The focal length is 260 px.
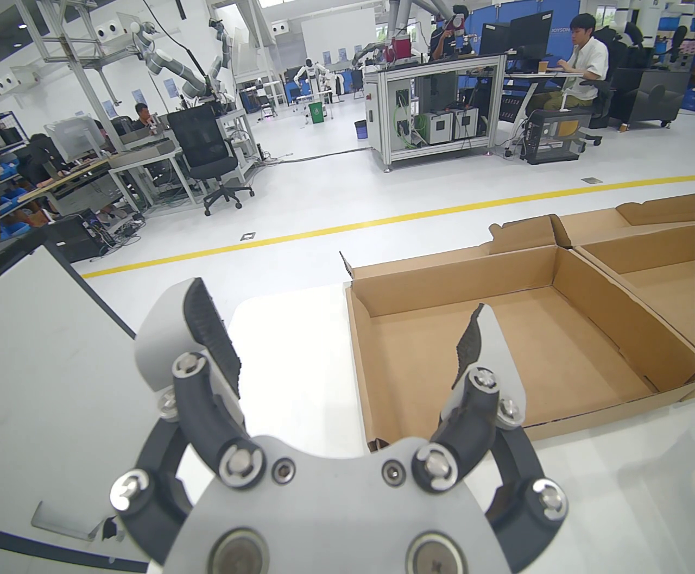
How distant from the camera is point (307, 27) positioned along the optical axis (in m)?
4.77

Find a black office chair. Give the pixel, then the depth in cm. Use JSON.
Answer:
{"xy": [209, 156], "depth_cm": 276.6}

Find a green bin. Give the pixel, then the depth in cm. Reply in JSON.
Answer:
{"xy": [316, 112], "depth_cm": 535.7}

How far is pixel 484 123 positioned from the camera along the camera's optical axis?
2.78 metres

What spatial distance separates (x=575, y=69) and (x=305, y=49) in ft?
16.37

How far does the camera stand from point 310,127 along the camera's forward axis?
4999 mm

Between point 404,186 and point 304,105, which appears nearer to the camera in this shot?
point 404,186

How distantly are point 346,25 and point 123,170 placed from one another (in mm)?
4734

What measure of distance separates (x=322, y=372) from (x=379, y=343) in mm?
90

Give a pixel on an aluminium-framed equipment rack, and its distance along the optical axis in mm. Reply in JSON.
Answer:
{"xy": [429, 107], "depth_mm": 2785}

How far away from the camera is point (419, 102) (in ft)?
9.18

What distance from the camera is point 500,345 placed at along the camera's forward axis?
9.6cm

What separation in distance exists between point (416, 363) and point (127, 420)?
0.55 m

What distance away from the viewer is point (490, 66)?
2430 millimetres

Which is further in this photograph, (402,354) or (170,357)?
(402,354)

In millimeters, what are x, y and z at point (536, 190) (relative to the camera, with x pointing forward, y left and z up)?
(2022, -1605, 809)

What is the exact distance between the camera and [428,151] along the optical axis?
8.947ft

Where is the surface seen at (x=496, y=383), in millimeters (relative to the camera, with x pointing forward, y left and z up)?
(78, -48, -28)

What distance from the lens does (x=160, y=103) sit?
359.1cm

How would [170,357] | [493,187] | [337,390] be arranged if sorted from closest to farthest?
[170,357] < [337,390] < [493,187]
